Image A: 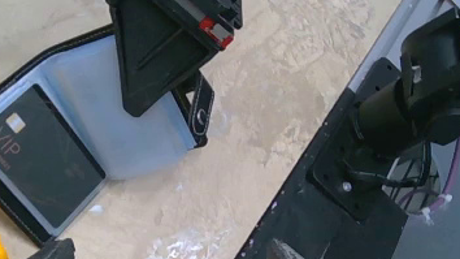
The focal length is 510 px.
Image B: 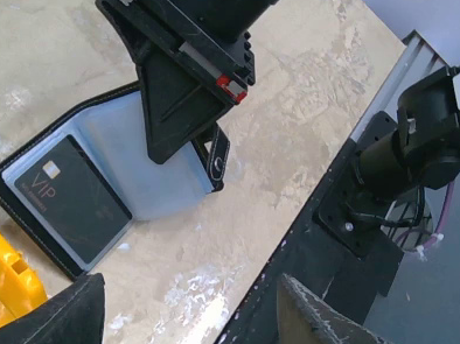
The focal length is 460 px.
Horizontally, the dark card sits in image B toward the left.
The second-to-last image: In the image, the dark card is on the left.
